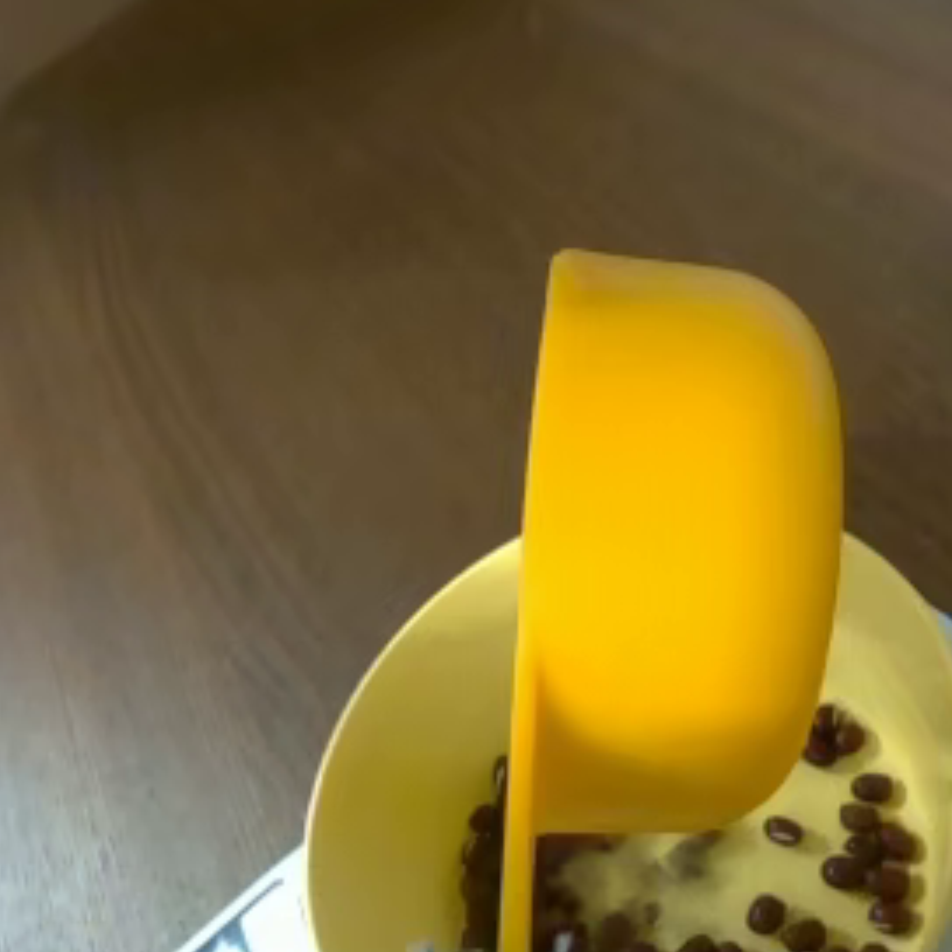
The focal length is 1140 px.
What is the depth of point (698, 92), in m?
0.462
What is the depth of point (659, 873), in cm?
22.4
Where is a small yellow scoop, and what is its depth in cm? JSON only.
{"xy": [680, 495], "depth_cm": 10.2}
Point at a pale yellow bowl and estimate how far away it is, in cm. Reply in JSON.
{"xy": [418, 740], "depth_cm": 23.4}
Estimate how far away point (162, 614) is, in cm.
40.3
